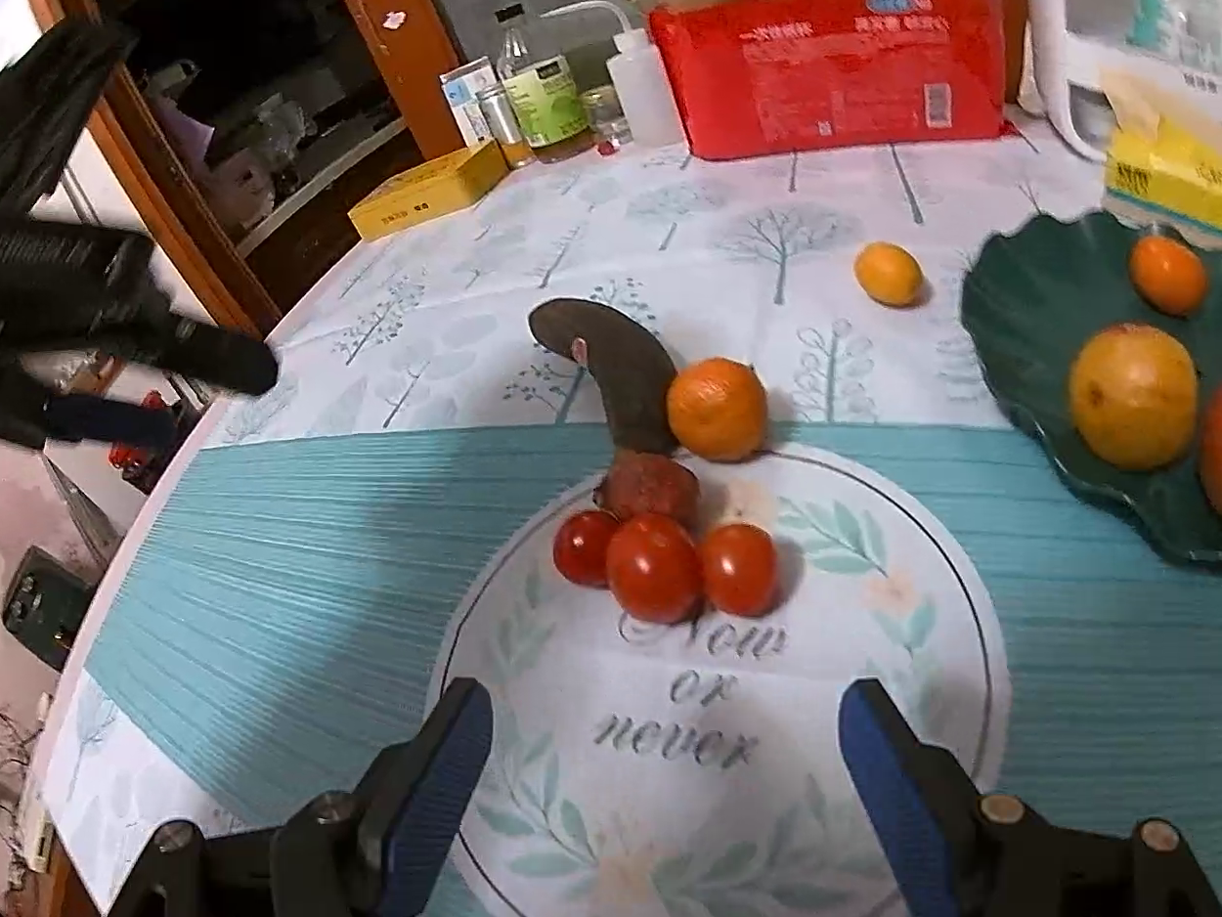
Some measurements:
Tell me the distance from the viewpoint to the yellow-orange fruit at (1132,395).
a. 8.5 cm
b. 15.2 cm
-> b
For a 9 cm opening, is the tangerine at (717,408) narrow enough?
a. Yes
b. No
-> a
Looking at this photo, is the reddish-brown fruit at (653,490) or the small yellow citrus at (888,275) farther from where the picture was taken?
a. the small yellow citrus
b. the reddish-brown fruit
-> a
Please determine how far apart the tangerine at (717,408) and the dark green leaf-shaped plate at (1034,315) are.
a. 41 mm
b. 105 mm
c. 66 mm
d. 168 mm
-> d
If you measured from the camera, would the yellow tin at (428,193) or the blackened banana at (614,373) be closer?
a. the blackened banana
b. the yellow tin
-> a
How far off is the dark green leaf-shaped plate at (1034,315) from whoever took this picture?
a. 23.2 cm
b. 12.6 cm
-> a
